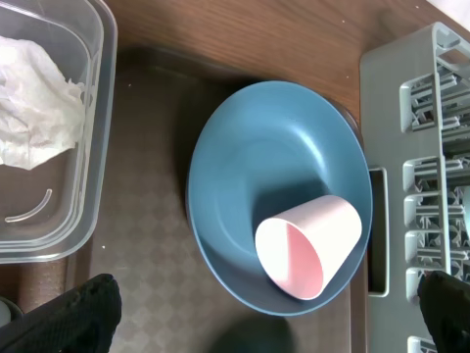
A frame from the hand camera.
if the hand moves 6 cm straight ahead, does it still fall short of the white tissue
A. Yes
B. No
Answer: A
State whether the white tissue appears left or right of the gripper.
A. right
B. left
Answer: B
